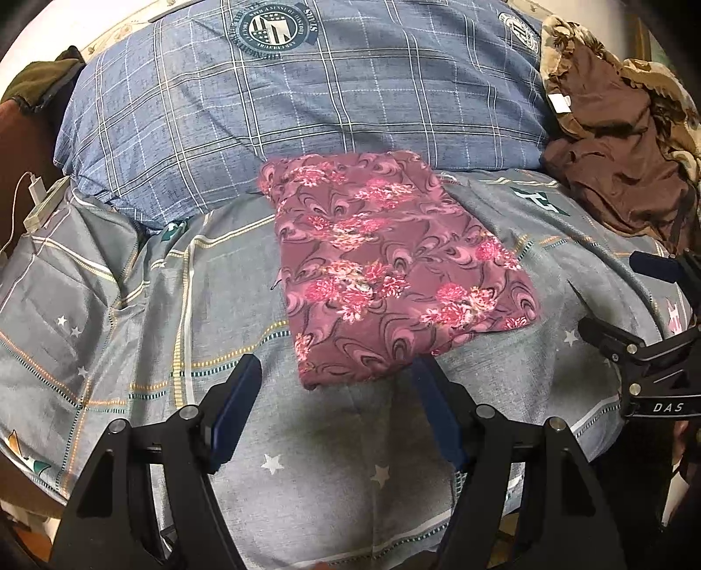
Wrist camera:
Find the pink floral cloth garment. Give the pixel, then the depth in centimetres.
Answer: (386, 263), 21.8 cm
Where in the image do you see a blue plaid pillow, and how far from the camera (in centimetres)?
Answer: (307, 97), 35.6 cm
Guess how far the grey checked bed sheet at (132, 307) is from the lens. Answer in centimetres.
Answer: 27.3 cm.
